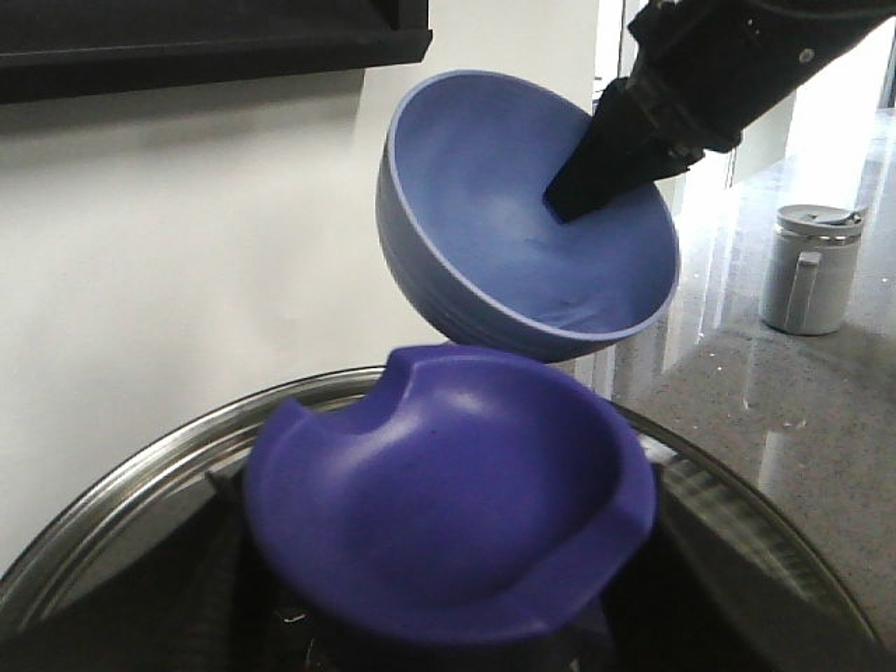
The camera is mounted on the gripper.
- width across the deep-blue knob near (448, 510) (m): 0.05
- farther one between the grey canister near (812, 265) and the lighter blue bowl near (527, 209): grey canister
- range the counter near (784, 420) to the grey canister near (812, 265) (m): 0.19
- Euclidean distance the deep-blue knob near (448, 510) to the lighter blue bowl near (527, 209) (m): 0.28
